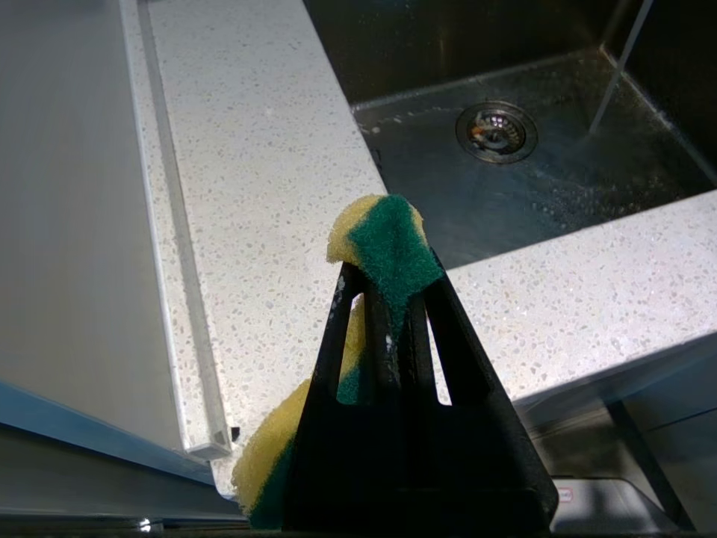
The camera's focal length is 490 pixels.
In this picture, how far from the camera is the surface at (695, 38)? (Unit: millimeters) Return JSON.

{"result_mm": 638}

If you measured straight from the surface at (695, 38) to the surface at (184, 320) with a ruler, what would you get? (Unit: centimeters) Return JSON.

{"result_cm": 71.8}

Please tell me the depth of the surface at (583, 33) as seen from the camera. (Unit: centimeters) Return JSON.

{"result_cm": 74.0}

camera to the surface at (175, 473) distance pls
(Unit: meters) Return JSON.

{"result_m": 0.274}

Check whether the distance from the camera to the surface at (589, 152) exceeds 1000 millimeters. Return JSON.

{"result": false}

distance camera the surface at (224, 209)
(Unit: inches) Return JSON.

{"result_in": 14.7}

